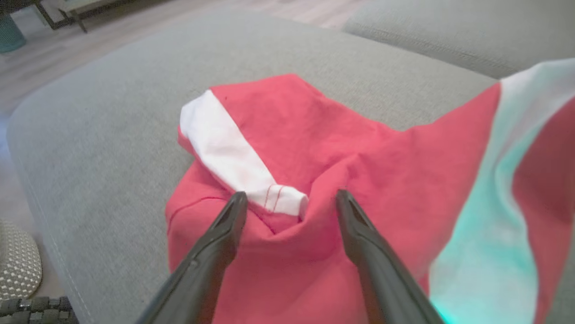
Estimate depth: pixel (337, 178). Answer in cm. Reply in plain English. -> 11.3 centimetres or so.
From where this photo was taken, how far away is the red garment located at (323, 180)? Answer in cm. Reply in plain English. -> 11.5 centimetres, roughly.
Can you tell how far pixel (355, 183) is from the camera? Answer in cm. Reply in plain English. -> It's about 11.9 centimetres away.
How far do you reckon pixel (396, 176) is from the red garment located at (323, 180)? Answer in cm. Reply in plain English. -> Approximately 3.5 centimetres.
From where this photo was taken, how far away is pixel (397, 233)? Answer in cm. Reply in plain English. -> About 9.7 centimetres.
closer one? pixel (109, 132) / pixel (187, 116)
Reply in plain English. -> Going with pixel (187, 116).
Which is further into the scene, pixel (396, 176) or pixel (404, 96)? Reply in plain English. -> Farther: pixel (404, 96)
